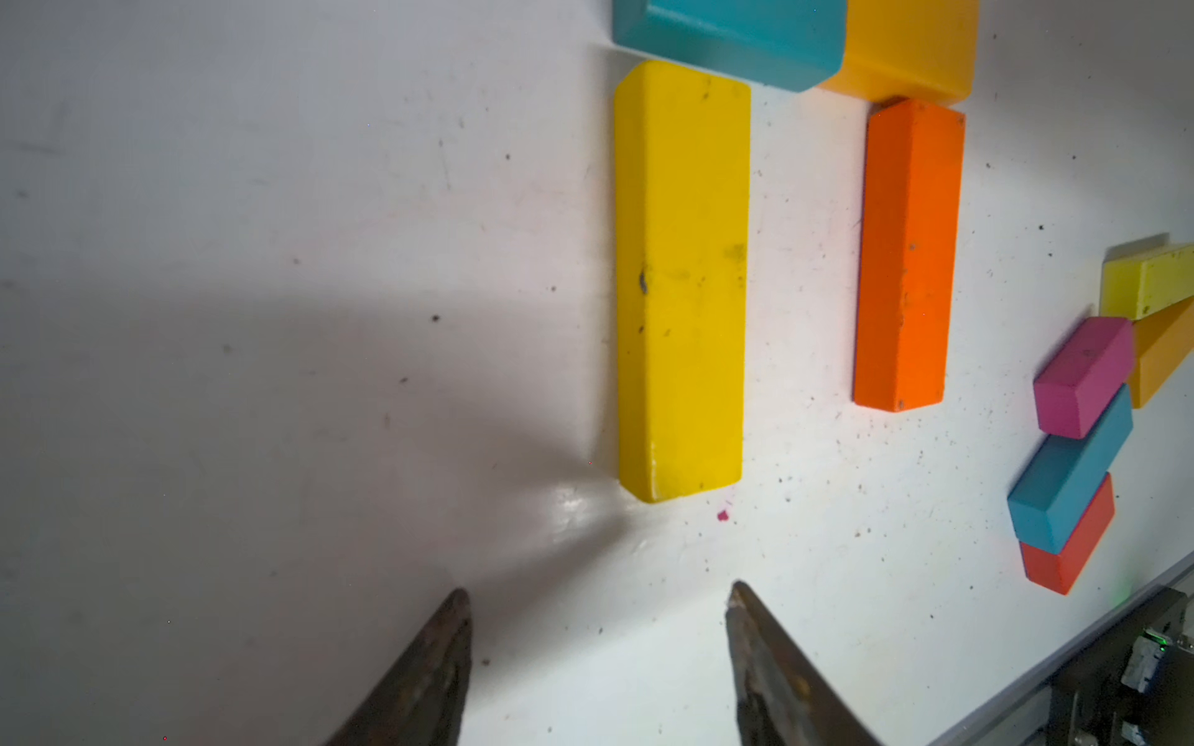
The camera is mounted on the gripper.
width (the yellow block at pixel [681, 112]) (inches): 1.2
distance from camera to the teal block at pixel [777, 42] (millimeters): 98
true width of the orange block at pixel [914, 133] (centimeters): 3.1
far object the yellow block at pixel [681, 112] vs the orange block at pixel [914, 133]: orange block
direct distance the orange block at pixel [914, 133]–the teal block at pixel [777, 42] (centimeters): 5.7
